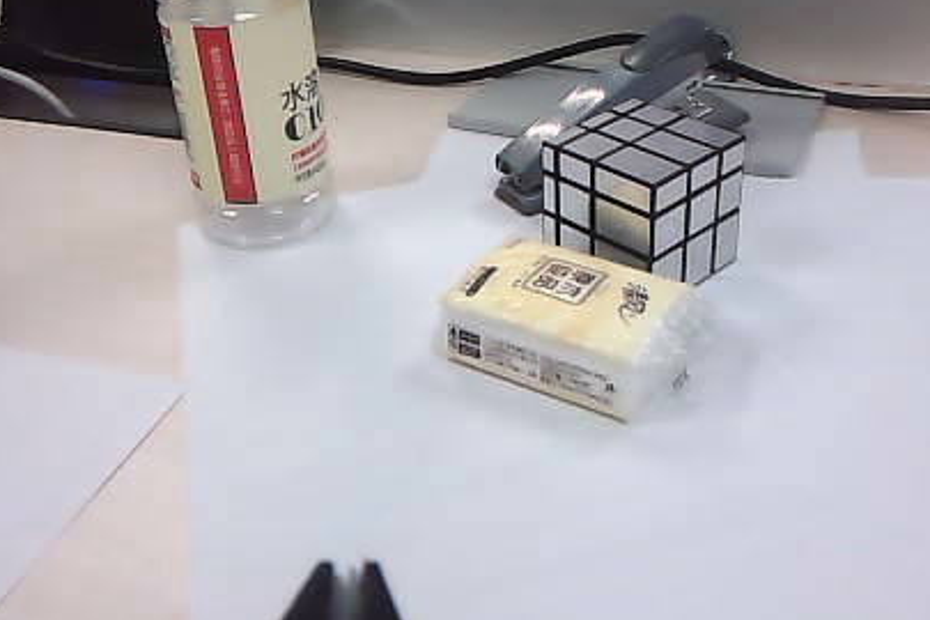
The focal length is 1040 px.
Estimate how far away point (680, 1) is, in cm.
59.5
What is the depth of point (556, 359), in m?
0.359
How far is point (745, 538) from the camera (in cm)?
30.9
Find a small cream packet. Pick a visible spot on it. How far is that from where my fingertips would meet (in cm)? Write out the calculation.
Where the fingertips would meet: at (345, 575), depth ≈ 9.6 cm
Small cream packet: at (572, 327), depth ≈ 35.6 cm
Forward = object depth − fingertip depth = 35.6 − 9.6 = 26.0 cm
Right of the fingertips ≈ 5.3 cm
Down from the fingertips ≈ 1.7 cm
Total distance = √(forward² + right² + down²) = √(26.0² + 5.3² + 1.7²) = 26.6 cm
